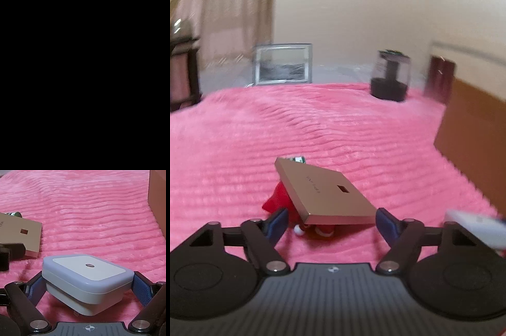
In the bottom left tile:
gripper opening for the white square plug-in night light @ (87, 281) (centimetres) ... 6.0
